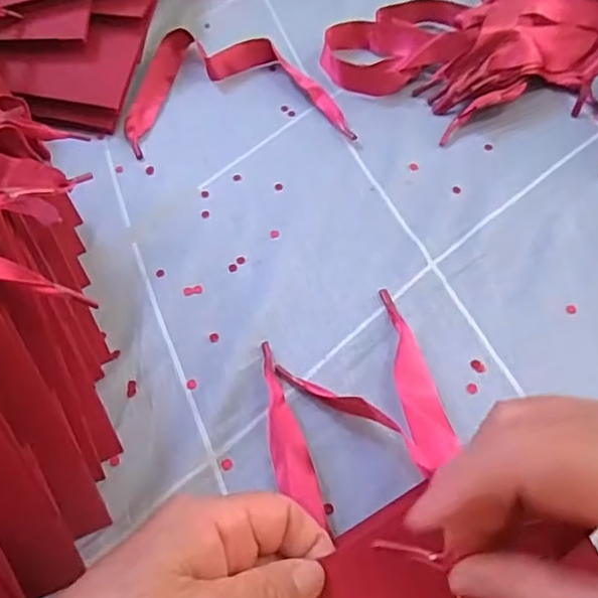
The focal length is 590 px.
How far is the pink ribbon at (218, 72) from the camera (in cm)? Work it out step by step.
Endpoints: (124, 134), (344, 115)
Physical span ≈ 15.8 cm
Span in pixels = √((344 − 124)² + (134 − 115)²) = 221 px
Distance = focal length × physical span / span in pixels = 590 × 15.8 / 221 = 42.2 cm
